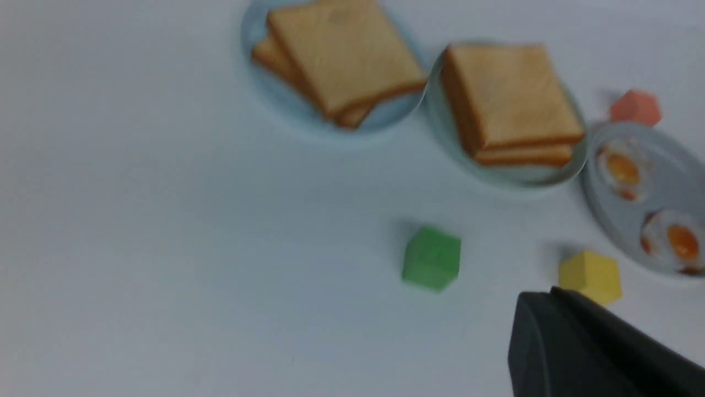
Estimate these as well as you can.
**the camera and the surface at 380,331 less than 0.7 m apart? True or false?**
true

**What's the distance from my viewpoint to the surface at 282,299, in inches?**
14.3 in, roughly.

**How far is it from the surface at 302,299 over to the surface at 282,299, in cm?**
I'd say 1.5 cm.

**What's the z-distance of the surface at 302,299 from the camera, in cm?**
The camera is 36.9 cm from the surface at 302,299.

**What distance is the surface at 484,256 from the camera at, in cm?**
Looks like 43.9 cm.

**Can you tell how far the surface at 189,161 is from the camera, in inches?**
Roughly 15.5 in from the viewpoint.

